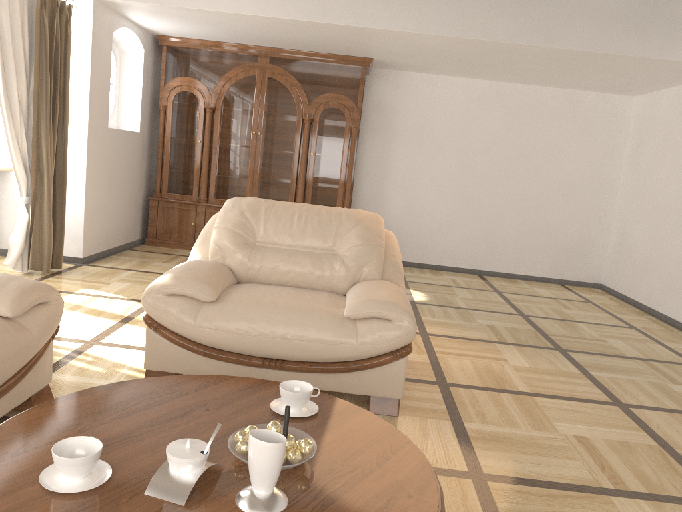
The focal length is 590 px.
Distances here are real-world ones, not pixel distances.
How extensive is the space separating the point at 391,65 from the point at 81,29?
3232 mm

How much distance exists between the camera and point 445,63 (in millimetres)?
6145

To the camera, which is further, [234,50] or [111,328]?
[234,50]

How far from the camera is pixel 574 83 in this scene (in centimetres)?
650

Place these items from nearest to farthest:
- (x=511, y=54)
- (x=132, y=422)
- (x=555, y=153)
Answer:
(x=132, y=422) < (x=511, y=54) < (x=555, y=153)

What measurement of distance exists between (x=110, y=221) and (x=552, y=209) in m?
5.00

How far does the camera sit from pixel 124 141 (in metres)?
5.99

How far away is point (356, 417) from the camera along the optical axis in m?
1.82

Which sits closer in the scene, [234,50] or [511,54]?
[511,54]

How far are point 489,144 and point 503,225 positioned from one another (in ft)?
3.25

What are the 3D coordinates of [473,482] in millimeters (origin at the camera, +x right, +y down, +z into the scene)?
(514, 875, 2285)

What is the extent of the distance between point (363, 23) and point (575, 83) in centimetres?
281

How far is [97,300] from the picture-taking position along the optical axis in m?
4.23

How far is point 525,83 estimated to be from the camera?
22.5 feet

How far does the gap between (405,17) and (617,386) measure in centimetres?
329

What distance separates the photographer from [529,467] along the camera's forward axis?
246 cm

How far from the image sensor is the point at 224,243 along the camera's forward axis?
3.25m

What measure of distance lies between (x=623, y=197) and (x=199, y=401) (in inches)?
254

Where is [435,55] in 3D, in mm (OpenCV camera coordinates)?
(930, -1968, 5788)

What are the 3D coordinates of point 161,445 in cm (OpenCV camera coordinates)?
(-46, 49, 152)

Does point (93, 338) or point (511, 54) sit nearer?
point (93, 338)

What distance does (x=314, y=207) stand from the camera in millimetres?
3454

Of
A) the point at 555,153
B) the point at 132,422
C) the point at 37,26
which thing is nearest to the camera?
the point at 132,422
